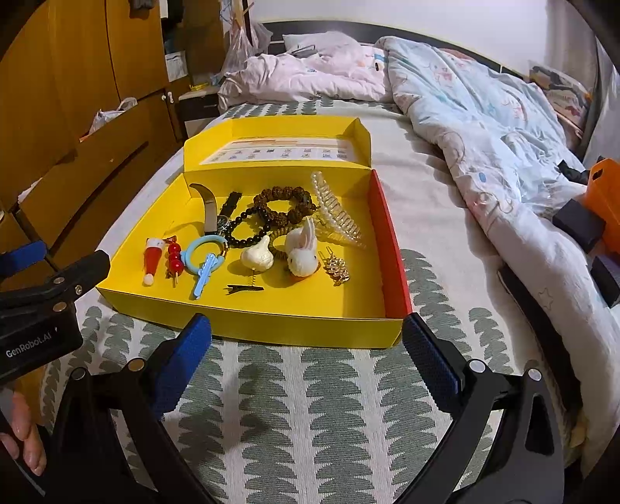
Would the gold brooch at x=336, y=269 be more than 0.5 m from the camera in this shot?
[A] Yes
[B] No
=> B
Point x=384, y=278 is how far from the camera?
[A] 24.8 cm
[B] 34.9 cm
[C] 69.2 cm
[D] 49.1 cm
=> A
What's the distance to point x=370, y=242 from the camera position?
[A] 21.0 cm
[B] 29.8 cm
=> B
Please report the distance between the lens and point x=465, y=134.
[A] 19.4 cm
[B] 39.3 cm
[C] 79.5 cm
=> B
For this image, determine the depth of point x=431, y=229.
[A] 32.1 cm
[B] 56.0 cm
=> A
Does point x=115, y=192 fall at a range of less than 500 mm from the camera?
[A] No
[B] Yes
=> A
